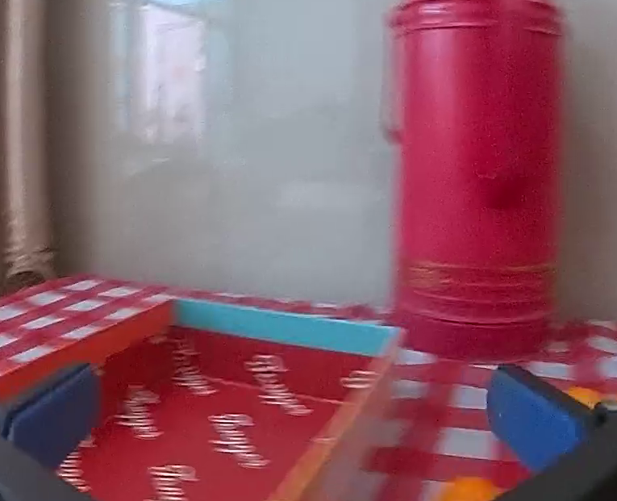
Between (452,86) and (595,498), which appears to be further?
(452,86)

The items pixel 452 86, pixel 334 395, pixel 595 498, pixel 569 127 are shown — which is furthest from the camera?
pixel 569 127

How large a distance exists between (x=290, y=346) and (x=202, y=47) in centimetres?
38.0

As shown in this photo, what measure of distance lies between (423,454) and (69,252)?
0.555 meters

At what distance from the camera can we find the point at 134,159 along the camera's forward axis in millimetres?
658

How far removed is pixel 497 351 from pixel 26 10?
0.606 m

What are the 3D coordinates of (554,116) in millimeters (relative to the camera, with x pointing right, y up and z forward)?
(180, 96, 406)

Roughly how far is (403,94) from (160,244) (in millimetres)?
346

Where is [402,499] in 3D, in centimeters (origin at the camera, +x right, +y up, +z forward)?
(4.4, -11.6, 26.1)

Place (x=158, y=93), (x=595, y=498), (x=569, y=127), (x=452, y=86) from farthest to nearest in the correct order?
(x=158, y=93) → (x=569, y=127) → (x=452, y=86) → (x=595, y=498)

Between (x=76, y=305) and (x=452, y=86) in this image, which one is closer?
(x=452, y=86)

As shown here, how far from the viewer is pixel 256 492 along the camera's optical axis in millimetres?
263

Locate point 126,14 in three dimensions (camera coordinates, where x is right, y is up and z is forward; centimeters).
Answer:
(-20.9, 27.0, 63.3)

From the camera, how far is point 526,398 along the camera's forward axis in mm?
110

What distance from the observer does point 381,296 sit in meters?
0.586

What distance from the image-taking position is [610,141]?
0.492 meters

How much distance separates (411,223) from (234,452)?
8.79 inches

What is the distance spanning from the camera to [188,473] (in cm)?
27.6

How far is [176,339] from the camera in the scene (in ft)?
1.285

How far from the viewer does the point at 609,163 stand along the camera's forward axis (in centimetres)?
49.5

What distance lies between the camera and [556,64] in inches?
15.76

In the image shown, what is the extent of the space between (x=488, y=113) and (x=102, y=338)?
282 millimetres

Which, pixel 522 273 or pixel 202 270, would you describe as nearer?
pixel 522 273
